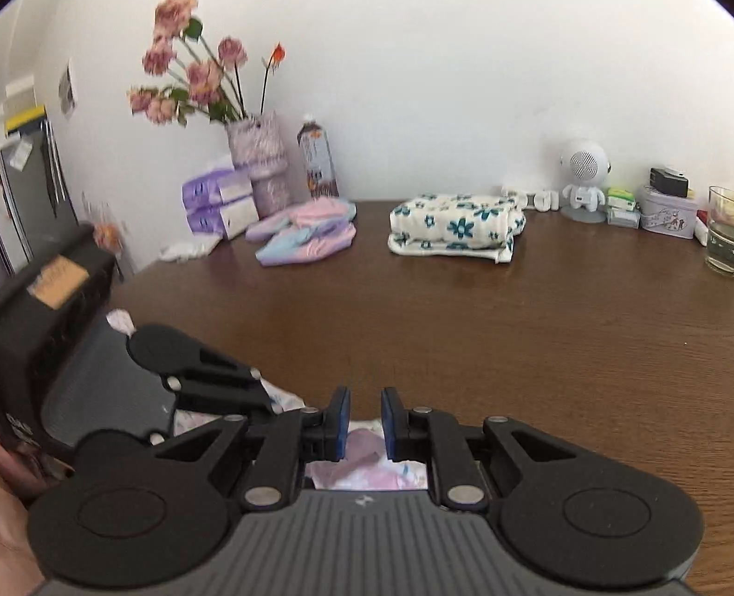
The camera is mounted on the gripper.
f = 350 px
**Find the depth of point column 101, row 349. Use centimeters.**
15.0 centimeters.

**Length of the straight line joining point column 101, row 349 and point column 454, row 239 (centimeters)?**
38.7 centimeters.

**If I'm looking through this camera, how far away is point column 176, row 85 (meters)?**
0.637 meters.

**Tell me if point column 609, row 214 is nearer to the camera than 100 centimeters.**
Yep.

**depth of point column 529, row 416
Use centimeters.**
20.8 centimeters.

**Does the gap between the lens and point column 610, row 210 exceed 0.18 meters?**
Yep.

